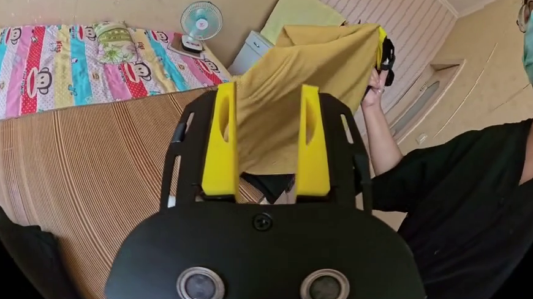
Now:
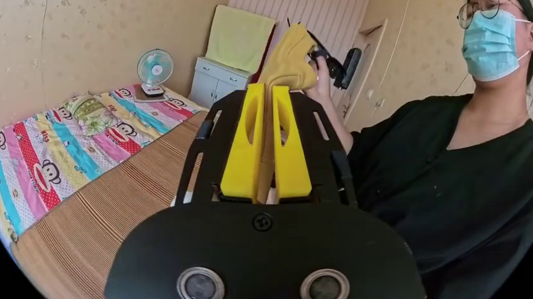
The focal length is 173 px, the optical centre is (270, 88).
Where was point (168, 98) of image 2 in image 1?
[204, 58]
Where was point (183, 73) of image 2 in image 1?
[232, 41]
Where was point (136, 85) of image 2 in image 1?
[177, 34]
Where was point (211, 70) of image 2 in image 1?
[260, 48]
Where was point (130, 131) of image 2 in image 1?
[146, 74]
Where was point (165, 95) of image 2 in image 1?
[203, 53]
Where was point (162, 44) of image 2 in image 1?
[216, 1]
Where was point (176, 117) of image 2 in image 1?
[202, 80]
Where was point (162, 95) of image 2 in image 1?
[199, 52]
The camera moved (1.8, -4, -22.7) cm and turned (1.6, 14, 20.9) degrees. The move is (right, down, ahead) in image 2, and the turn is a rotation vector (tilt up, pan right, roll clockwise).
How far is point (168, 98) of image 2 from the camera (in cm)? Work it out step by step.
Match in image 1: (204, 58)
Lens distortion: too large to triangulate
Depth ~ 145.8 cm
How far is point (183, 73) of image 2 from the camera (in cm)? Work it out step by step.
Match in image 1: (232, 41)
Lens distortion: too large to triangulate
Depth ~ 215.0 cm
